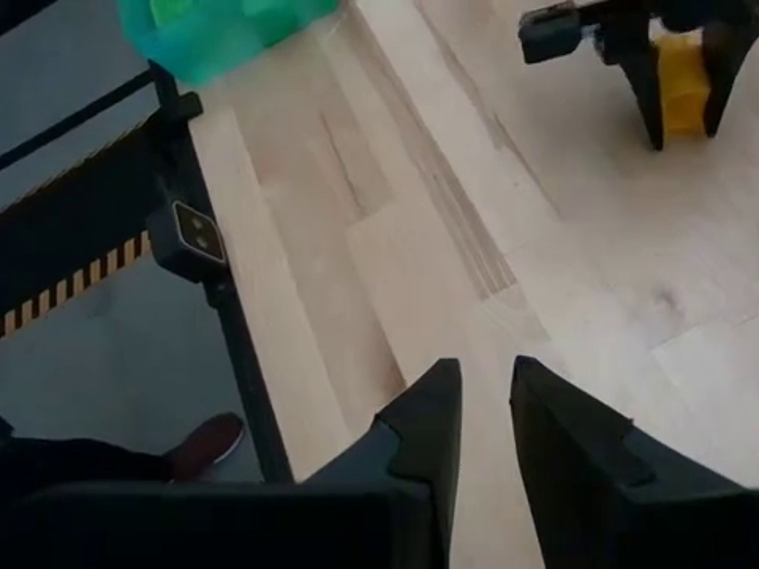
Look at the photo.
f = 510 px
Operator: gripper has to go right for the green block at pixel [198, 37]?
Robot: no
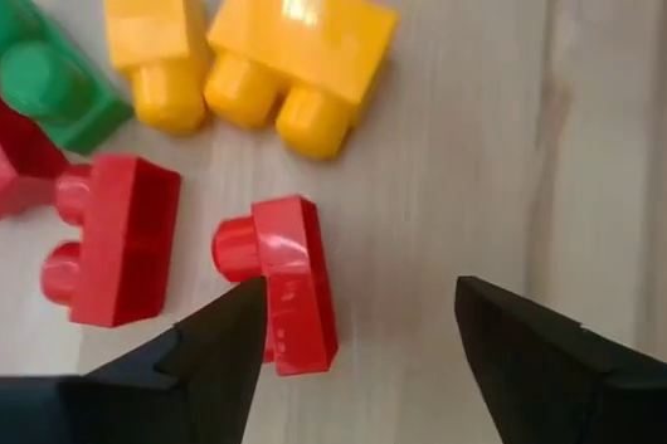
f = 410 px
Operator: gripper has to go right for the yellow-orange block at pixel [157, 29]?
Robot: no
